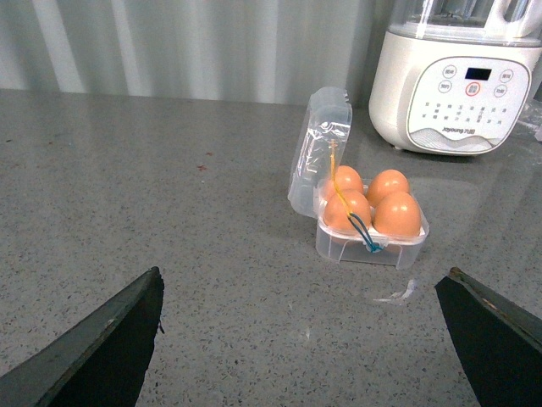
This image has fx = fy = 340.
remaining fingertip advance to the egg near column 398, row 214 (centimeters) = 17
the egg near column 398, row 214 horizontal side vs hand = right
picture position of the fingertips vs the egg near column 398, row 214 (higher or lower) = lower
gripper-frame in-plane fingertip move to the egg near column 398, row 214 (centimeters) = right 10, down 8
